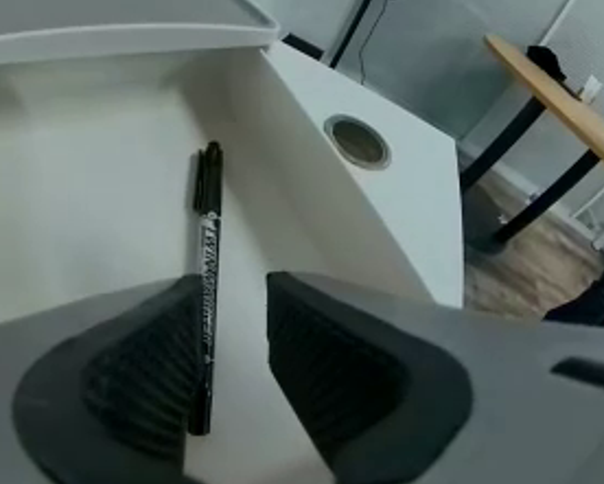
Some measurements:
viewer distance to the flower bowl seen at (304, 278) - No flower bowl in view
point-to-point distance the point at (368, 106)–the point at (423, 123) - 8 cm
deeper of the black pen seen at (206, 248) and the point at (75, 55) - The black pen seen at (206, 248)
